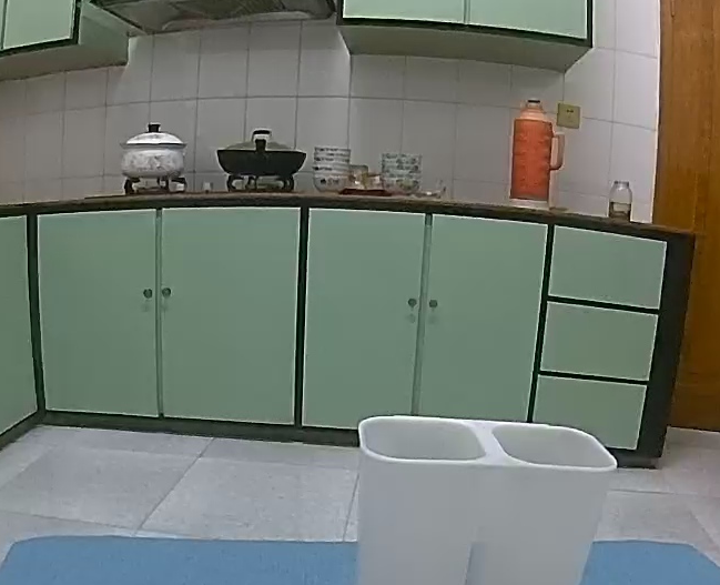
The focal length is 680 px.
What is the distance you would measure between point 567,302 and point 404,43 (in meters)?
1.050

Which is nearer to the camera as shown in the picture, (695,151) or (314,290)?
(314,290)

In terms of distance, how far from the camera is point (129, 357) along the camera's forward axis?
2.174 metres

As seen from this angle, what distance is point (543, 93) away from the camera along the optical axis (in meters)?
2.478

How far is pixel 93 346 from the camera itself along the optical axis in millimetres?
2177

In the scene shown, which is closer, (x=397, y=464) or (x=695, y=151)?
(x=397, y=464)

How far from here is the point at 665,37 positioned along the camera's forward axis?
2402 millimetres

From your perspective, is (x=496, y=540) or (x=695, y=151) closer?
(x=496, y=540)

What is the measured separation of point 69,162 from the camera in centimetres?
265.1

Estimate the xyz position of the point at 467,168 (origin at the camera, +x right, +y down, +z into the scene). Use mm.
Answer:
(399, -478, 2531)

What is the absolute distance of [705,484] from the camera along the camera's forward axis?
1.960 meters

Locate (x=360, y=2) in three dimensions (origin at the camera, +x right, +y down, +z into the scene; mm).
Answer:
(4, -938, 2051)

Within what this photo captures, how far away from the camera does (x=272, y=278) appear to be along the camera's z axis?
6.877 feet

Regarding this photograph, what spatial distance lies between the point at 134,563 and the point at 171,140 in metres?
2.078

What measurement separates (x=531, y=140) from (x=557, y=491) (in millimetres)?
1829

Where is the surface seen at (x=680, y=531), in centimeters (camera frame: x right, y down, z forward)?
(88.2, 60.5, 162.5)

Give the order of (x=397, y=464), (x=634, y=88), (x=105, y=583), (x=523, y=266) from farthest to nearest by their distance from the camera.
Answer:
1. (x=634, y=88)
2. (x=523, y=266)
3. (x=105, y=583)
4. (x=397, y=464)

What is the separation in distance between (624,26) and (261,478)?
7.031ft

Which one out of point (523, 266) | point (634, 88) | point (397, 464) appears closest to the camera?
point (397, 464)

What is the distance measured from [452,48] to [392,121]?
1.221 ft

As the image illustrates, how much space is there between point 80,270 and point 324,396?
91.7 cm

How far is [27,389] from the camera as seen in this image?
2.117m

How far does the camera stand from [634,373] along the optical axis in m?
2.025
